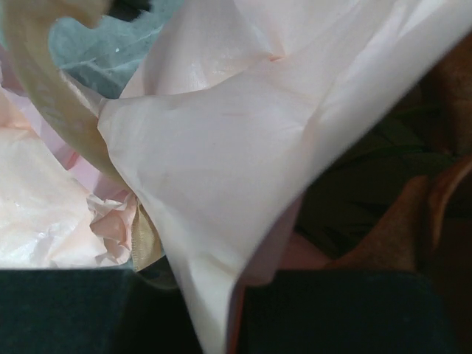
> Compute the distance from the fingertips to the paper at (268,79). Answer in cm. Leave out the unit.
8.9
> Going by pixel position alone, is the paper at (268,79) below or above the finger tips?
above
